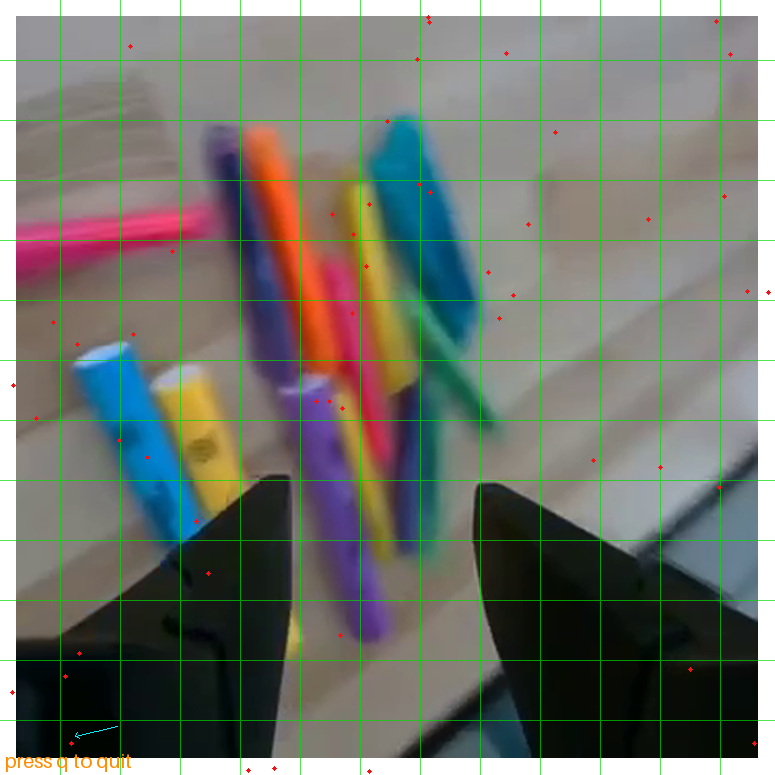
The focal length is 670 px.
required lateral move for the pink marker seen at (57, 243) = left
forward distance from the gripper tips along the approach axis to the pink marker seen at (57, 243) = 0.09 metres
